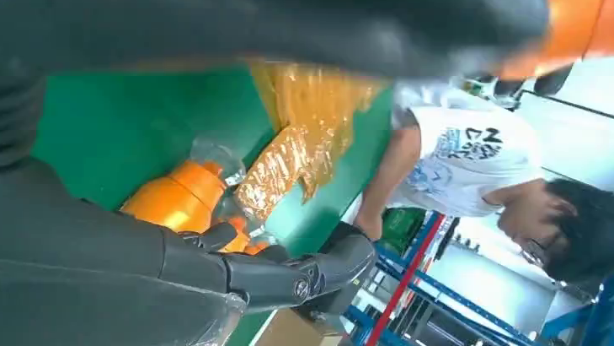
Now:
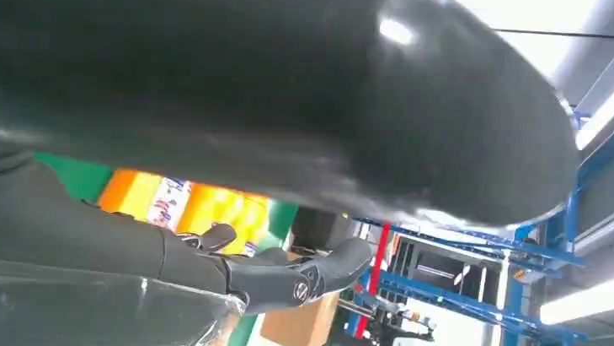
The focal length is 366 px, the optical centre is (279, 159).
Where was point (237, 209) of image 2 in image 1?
hidden
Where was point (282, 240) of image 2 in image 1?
hidden
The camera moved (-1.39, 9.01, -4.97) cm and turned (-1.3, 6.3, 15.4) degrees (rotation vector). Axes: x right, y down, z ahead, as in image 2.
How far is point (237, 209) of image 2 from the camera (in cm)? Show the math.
Same point in image 1: hidden, so can't triangulate
Estimated depth ≈ 48.8 cm
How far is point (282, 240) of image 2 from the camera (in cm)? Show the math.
Same point in image 1: hidden, so can't triangulate
Estimated depth ≈ 85.0 cm
